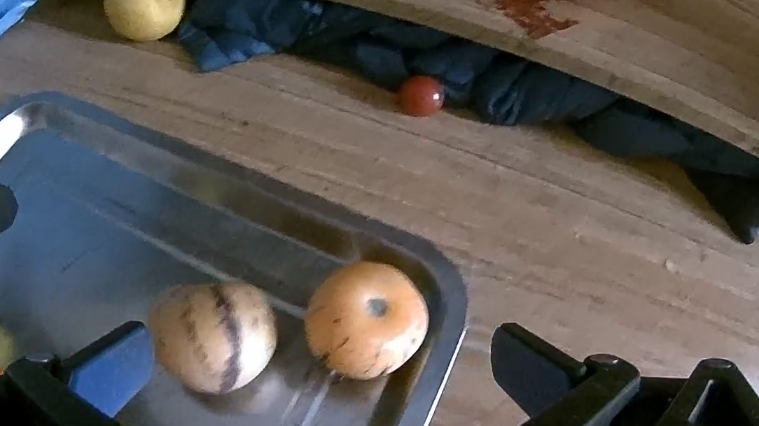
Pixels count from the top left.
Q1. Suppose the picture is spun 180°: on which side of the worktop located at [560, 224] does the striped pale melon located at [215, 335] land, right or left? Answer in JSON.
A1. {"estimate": "right"}

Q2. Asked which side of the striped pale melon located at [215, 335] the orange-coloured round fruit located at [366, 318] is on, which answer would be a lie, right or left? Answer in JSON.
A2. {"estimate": "left"}

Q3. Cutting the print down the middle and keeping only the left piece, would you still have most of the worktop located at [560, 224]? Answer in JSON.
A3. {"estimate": "no"}

